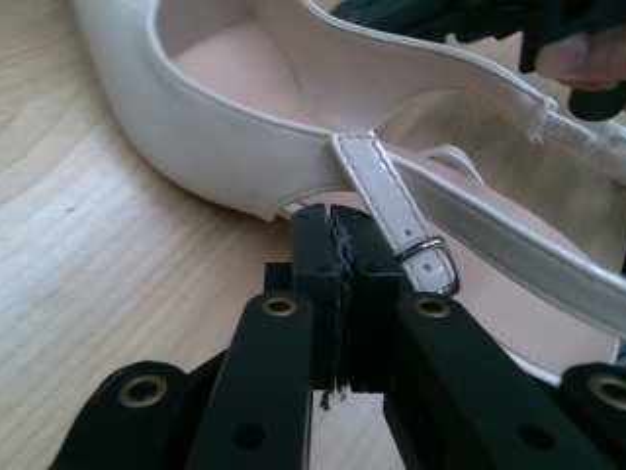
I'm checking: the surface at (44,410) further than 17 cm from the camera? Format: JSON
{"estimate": false}
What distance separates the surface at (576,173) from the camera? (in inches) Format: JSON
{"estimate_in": 10.9}
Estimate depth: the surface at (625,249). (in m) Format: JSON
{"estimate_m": 0.275}
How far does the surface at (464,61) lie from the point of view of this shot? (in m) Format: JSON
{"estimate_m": 0.141}
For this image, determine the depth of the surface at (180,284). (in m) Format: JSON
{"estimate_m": 0.138}
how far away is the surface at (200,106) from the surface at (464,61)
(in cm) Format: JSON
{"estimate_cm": 8.7}
